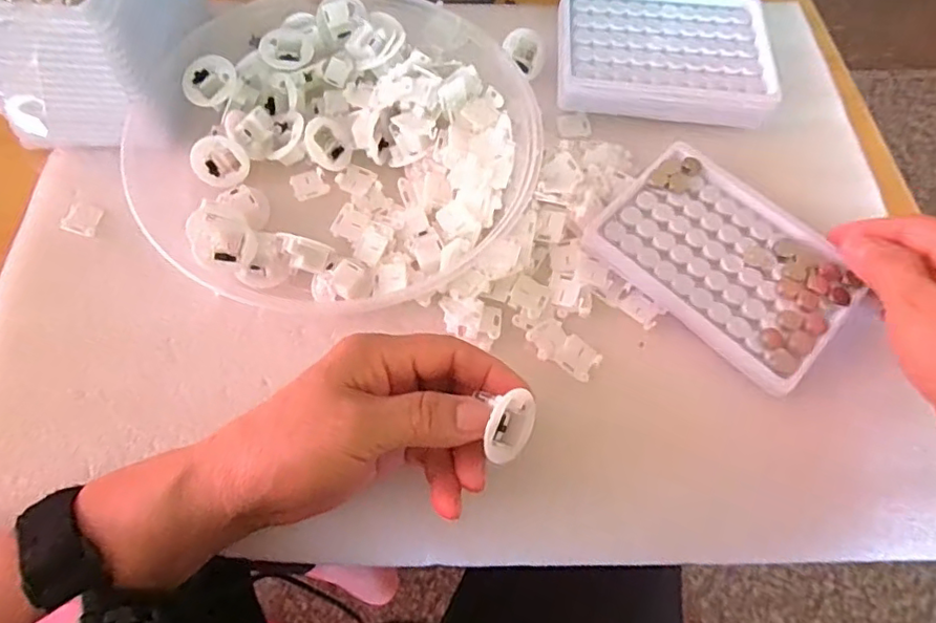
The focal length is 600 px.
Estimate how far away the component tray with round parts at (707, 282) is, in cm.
33.4
